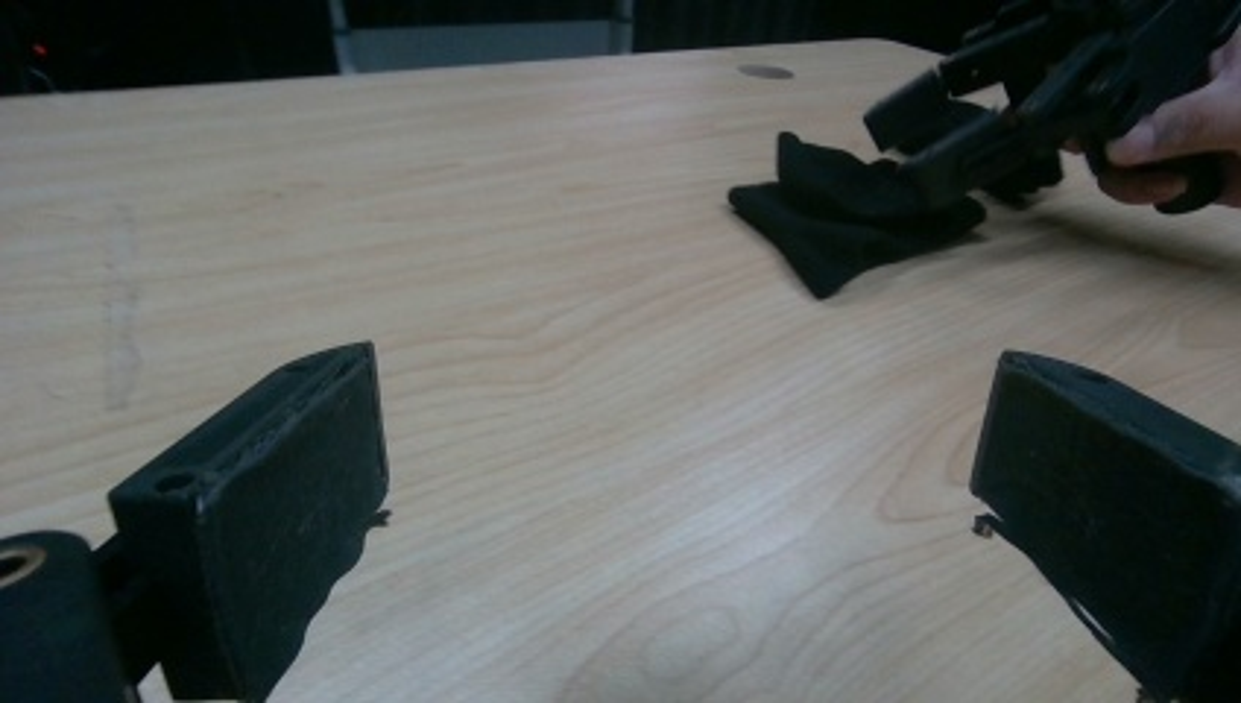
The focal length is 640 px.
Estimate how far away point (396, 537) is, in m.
0.155
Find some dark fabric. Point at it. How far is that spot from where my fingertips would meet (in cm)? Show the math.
Where the fingertips would meet: at (674, 394), depth ~ 11.4 cm
Dark fabric: at (838, 215), depth ~ 28.1 cm
Ahead = object depth - fingertip depth = 28.1 - 11.4 = 16.7 cm
Right of the fingertips ~ 8.7 cm
Down from the fingertips ~ -6.8 cm
Total distance = sqrt(ahead**2 + right**2 + down**2) = sqrt(16.7**2 + 8.7**2 + (-6.8)**2) = 20.0 cm
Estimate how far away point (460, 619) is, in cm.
13.9
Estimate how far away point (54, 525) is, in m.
0.152
